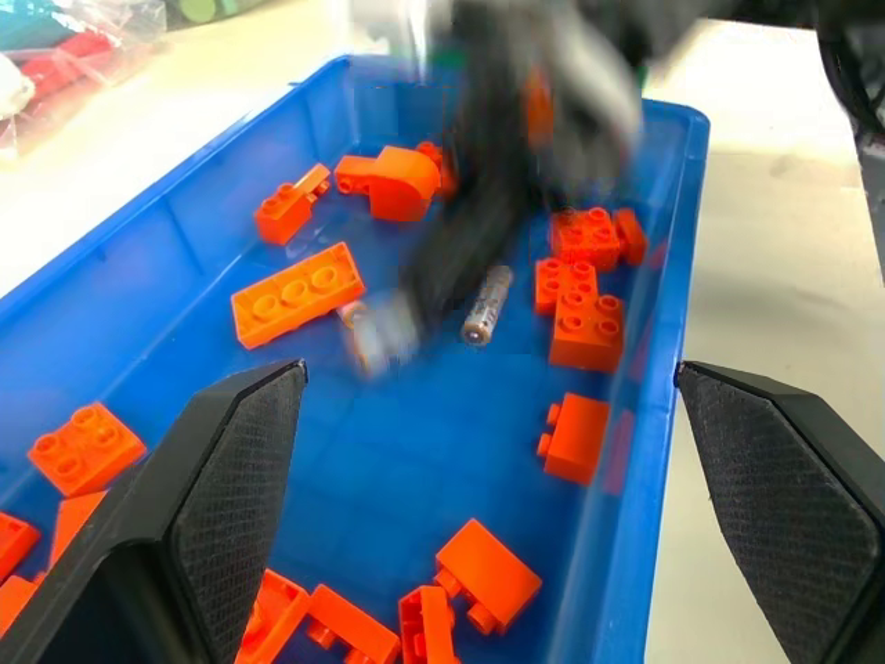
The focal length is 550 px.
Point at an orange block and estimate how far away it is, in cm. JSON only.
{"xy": [324, 282], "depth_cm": 25.6}
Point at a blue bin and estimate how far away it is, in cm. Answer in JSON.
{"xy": [416, 453], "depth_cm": 21.9}
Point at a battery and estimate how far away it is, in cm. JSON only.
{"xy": [480, 324], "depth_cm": 23.9}
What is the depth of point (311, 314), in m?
0.252
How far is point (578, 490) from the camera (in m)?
0.203
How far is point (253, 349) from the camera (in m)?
0.251
